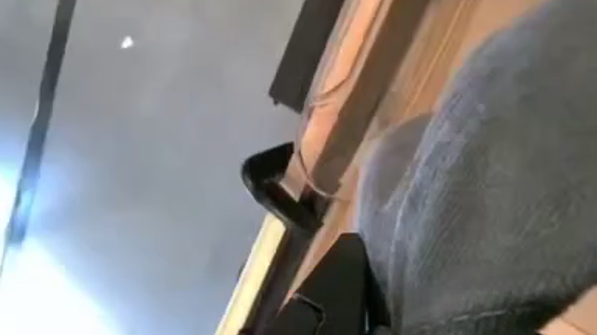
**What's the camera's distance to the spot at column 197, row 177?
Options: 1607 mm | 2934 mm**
1607 mm

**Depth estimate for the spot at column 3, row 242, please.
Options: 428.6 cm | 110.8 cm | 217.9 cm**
217.9 cm

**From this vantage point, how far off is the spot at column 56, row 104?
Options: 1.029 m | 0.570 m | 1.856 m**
1.856 m

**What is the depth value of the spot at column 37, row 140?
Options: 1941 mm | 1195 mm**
1941 mm

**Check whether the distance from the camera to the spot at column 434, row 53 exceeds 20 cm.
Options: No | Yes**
Yes

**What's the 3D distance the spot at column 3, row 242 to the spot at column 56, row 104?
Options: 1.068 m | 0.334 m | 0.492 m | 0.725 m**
0.725 m

